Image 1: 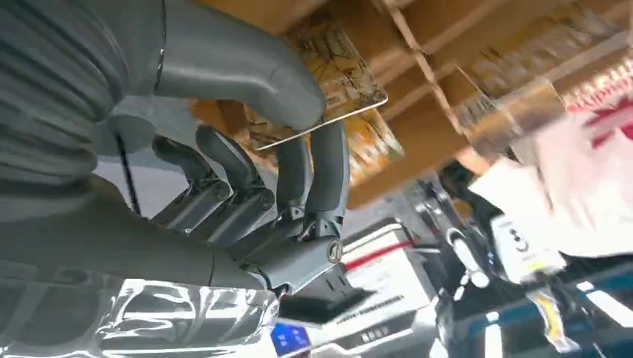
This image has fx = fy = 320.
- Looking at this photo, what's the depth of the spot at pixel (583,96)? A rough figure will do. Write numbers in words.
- seven hundred seventy-eight millimetres
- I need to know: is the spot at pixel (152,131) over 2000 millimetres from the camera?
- no
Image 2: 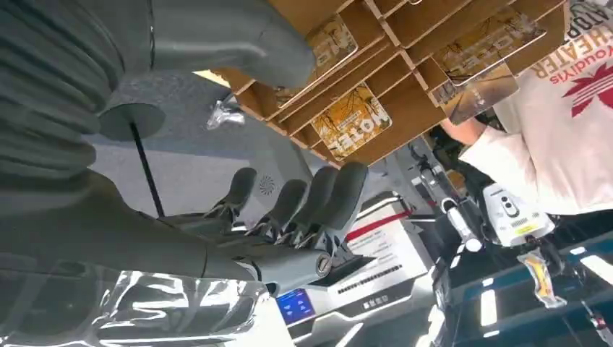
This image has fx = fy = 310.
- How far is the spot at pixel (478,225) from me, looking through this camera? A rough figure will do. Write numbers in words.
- one thousand nine hundred sixty-nine millimetres
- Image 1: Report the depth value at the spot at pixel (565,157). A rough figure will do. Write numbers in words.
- seven hundred ninety millimetres
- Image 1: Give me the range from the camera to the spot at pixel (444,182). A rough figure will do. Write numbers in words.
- two thousand one hundred three millimetres
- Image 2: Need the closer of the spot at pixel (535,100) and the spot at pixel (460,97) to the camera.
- the spot at pixel (460,97)
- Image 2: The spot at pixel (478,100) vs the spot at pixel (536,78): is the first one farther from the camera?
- no
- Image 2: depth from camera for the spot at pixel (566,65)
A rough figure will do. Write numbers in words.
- eight hundred eight millimetres
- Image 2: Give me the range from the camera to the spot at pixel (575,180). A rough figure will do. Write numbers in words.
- eight hundred millimetres
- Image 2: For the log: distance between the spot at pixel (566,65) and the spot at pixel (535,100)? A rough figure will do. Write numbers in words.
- one hundred five millimetres
